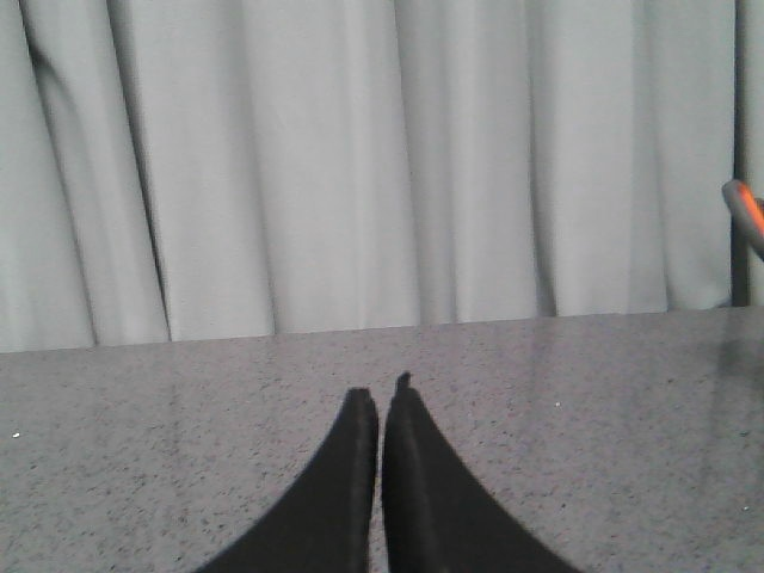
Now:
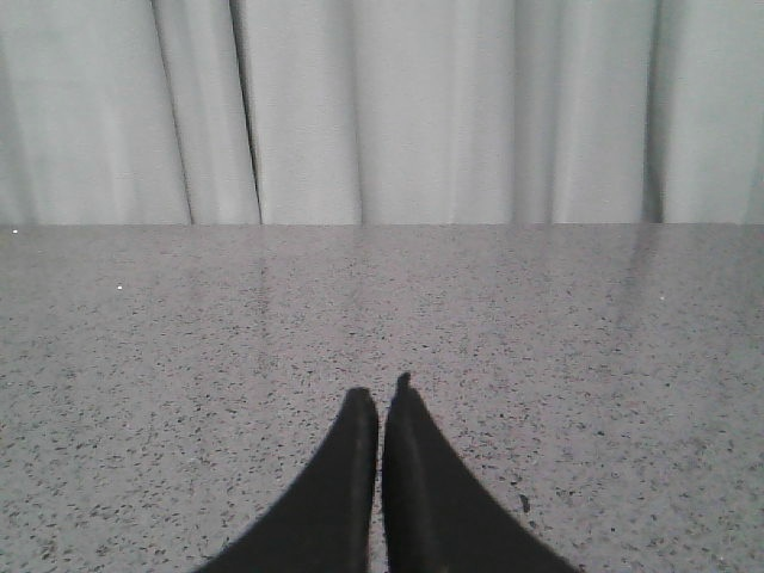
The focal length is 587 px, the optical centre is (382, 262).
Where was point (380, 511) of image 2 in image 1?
on the gripper
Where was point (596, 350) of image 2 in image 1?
[499, 471]
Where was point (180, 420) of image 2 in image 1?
out of view
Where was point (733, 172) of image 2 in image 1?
[612, 268]
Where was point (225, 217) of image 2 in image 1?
[131, 338]
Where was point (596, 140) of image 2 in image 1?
[490, 244]
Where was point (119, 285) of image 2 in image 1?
[15, 432]
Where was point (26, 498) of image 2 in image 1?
out of view
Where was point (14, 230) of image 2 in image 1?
out of view
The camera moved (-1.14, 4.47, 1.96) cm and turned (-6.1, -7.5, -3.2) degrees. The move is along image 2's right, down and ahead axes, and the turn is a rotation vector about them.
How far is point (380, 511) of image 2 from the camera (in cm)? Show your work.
In image 1: it moves with the camera, so can't triangulate
Estimated depth ≈ 10.4 cm
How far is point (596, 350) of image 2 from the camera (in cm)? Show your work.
In image 1: (499, 471)
Lens distortion: small
Corrected for the turn = (499, 471) rotated by (6.1, 7.5, 3.2) degrees = (566, 417)
Parallax in y = 417 - 350 = 67 px
Pixels from centre = 417 - 262 = 155 px
Depth = (focal length * move down - pixels from centre * move ahead) / parallax = (587 * 4.47 - 155 * 1.96) / 67 = (2623.89 - 303.8) / 67 = 2320.09 / 67 = 34.6 cm
